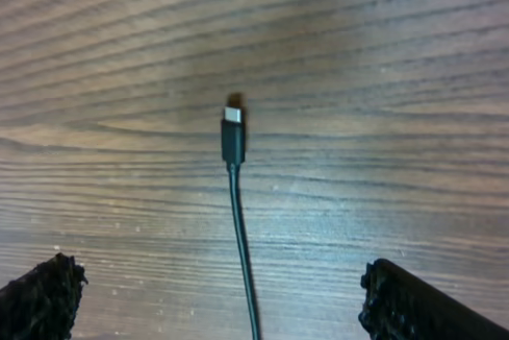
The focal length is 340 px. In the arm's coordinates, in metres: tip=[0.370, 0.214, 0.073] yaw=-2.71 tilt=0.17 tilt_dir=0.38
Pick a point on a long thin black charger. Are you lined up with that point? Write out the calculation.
Long thin black charger: at (234, 120)
Spot straight below the gripper: (256, 157)
Gap right in the picture ~ -0.010 m
Gap up in the picture ~ 0.020 m
Picture right, in the arm's axes = (cos(yaw), sin(yaw)) = (cos(-2.71), sin(-2.71)) = (-0.908, -0.418)
Picture up, in the arm's axes = (-sin(yaw), cos(yaw)) = (0.418, -0.908)
Move = gap right * picture right + gap up * picture up = -0.010 * (-0.908, -0.418) + 0.020 * (0.418, -0.908) = (0.017, -0.014) m
Goal = tip + move = (0.370, 0.214) + (0.017, -0.014) = (0.387, 0.200) m
Distance to move = sqrt(0.017**2 + (-0.014)**2) = 0.022 m
Lined up (within 0.02 m)? 0.022 >= 0.02, so no
